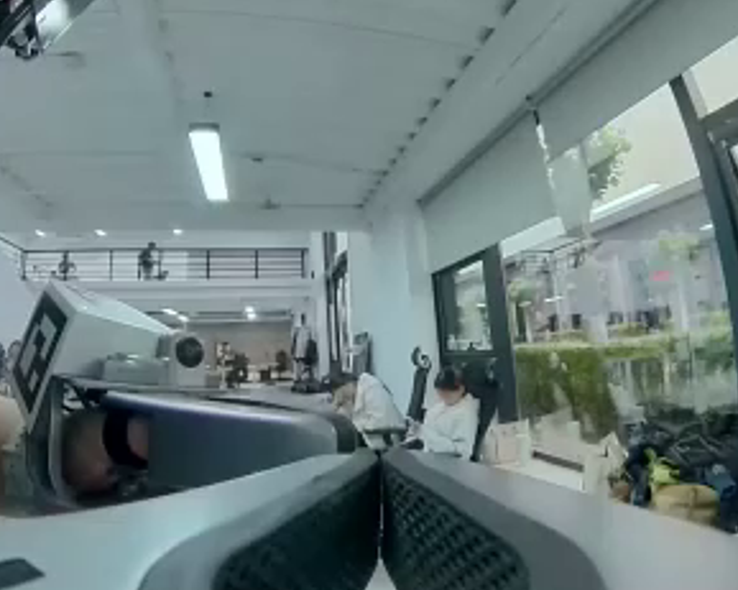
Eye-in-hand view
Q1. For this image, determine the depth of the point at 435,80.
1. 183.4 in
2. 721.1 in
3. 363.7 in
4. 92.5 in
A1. 4

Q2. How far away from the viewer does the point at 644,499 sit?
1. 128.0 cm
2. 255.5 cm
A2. 1

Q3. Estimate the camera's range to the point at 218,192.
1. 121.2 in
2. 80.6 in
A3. 1

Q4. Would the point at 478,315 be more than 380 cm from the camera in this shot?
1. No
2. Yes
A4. 1

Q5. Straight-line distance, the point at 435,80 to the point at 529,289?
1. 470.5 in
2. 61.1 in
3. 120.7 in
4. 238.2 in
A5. 2

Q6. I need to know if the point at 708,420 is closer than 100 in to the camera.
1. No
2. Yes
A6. 2

